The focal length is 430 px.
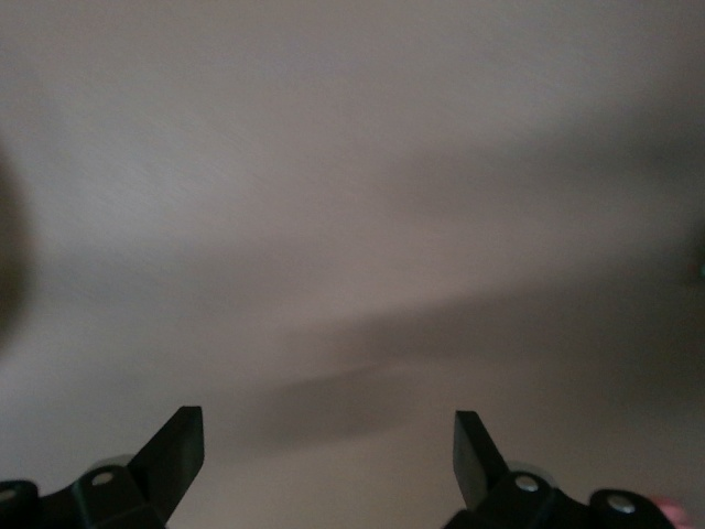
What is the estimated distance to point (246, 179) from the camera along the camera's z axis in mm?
204

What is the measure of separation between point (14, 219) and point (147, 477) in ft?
0.565

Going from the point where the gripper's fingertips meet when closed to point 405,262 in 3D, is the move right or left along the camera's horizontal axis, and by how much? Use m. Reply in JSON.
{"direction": "right", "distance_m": 0.035}

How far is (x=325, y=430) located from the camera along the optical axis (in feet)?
0.759

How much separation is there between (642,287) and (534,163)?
0.082 m

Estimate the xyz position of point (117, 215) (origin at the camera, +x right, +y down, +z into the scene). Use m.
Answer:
(-0.118, -0.027, 0.210)

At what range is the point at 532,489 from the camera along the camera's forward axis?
10.1cm

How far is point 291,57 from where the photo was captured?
0.630 feet

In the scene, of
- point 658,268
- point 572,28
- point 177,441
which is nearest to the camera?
point 177,441

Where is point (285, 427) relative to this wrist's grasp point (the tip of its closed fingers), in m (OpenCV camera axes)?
(-0.028, 0.024, 0.068)

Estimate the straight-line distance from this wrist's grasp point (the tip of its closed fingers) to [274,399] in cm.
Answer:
7.3

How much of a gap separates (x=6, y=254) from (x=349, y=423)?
197 mm

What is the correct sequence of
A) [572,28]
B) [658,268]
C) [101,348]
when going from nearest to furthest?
[572,28] → [658,268] → [101,348]

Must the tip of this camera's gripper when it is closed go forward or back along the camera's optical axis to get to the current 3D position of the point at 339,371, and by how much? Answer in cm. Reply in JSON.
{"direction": "forward", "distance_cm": 5.9}

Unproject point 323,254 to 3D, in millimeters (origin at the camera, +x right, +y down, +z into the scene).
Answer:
(-16, -7, 210)

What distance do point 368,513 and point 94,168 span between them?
0.234 meters

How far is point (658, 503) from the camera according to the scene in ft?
0.762

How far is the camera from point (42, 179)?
0.682 feet

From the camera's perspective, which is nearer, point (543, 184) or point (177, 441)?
point (177, 441)

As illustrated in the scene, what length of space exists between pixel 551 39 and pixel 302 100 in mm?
113

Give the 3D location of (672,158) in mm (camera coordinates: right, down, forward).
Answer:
(145, -51, 194)

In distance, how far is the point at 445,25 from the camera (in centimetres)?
18.6

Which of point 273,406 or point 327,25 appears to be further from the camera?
point 273,406

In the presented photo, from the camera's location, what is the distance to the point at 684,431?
0.731ft

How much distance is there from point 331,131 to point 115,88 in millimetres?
103

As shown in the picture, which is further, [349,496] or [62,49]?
[349,496]

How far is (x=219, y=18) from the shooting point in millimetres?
190
